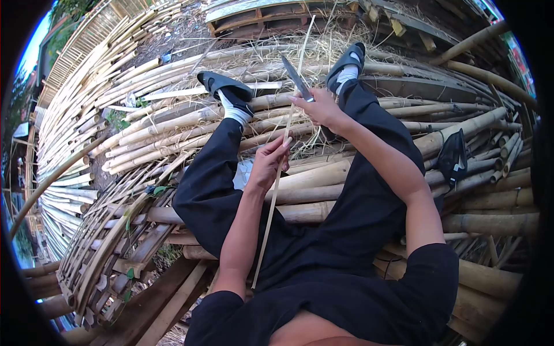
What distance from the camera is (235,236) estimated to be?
37.7 cm

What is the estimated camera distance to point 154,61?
3.547 ft

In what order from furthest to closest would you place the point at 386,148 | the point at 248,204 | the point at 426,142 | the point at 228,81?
the point at 228,81
the point at 426,142
the point at 248,204
the point at 386,148

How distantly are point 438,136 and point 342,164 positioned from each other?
18.38 inches

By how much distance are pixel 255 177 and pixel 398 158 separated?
11.97 inches

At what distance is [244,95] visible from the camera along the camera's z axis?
2.246 ft

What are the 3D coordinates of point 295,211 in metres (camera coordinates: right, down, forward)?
(0.059, 0.125, 0.470)

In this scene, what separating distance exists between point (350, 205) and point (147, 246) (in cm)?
61.4

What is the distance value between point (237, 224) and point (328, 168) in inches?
12.24

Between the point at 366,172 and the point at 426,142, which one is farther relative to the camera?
the point at 426,142

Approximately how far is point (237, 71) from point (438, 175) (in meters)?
1.014

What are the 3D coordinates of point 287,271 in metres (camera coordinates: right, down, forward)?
(0.037, 0.273, 0.399)

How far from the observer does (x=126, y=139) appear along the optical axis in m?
0.802

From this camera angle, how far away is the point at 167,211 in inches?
20.15

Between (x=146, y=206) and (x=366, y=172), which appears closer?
(x=366, y=172)

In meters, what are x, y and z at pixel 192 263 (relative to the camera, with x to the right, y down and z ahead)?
(-0.343, 0.414, 0.606)

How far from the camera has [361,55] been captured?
0.564m

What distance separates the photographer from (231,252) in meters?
0.366

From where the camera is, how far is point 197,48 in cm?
117.3

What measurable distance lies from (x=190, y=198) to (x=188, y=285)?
1.297 ft

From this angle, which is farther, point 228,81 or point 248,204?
point 228,81

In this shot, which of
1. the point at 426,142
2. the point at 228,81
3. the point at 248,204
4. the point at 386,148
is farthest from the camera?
the point at 228,81

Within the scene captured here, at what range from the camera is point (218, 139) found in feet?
1.789
